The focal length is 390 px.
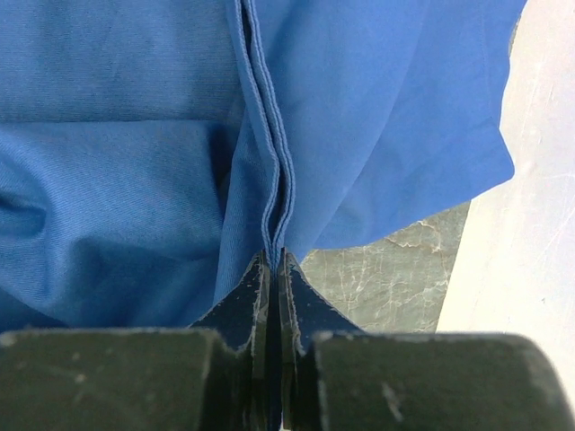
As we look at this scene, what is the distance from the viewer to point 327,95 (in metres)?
0.233

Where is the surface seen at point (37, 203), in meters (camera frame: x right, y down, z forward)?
(-0.107, -0.005, 0.163)

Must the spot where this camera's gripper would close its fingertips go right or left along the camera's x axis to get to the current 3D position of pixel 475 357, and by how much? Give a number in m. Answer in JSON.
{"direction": "right", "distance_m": 0.020}

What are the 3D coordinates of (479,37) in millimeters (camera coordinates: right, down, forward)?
(154, -144, 314)

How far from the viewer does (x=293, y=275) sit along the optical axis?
4.49 inches

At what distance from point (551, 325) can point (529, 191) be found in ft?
0.400

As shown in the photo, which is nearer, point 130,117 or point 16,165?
point 16,165

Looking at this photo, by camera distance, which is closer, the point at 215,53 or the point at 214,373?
the point at 214,373

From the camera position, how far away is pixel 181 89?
0.666ft

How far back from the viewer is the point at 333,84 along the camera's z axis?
0.234 m

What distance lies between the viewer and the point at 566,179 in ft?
1.136

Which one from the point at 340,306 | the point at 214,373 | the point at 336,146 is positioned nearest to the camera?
the point at 214,373

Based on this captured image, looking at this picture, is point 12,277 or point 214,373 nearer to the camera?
point 214,373

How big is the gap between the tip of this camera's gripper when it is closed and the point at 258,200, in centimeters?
3.5

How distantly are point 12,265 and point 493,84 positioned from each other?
0.366 metres

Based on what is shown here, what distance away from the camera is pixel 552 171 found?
357 mm

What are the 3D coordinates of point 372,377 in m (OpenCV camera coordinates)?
(0.007, 0.013, 0.031)

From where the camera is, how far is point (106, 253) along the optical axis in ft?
0.578

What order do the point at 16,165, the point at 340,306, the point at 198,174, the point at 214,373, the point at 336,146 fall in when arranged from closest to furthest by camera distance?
the point at 214,373, the point at 16,165, the point at 198,174, the point at 336,146, the point at 340,306

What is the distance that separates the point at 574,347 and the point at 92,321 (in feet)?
1.170

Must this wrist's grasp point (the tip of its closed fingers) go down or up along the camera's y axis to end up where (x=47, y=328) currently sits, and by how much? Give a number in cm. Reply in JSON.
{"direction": "down", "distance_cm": 3.6}

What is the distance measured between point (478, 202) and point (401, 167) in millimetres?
118

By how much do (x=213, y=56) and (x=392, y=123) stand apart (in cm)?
14.0

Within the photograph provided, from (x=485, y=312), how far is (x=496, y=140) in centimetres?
16.5

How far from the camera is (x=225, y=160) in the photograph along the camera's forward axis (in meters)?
0.209

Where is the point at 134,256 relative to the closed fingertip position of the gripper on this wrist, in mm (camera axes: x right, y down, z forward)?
(-69, 2, 35)

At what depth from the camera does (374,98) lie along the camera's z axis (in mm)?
245
